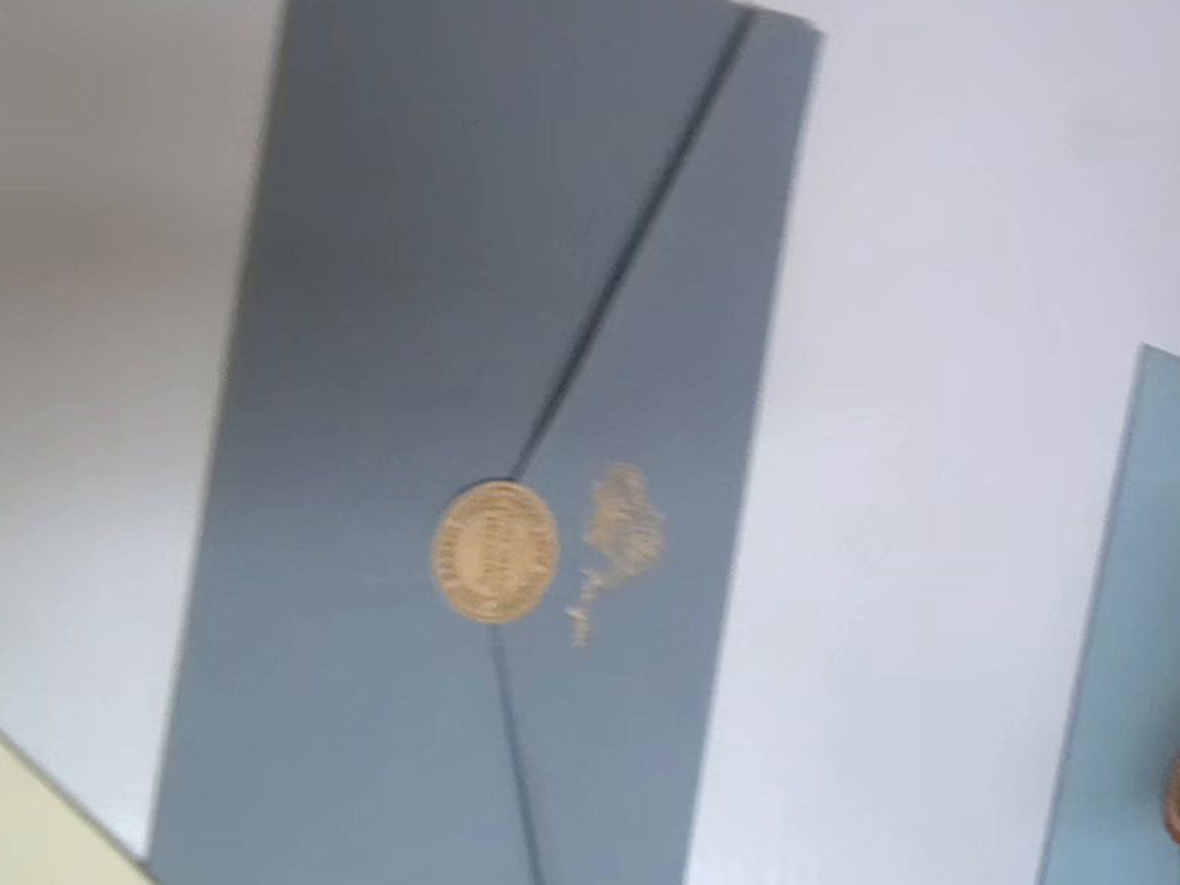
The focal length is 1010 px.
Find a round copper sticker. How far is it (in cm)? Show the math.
Position in the image: (496, 546)
Endpoints: (495, 481), (495, 623)
Apparent size = 623 - 481 = 142 px
True size: about 2.5 cm
Distance = focal length * true size / apparent size = 1010 * 2.5 / 142 = 17.8 cm
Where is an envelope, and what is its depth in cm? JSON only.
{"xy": [526, 151], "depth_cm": 18.9}
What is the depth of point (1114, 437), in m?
0.266
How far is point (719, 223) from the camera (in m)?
0.208
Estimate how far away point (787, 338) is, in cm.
21.8
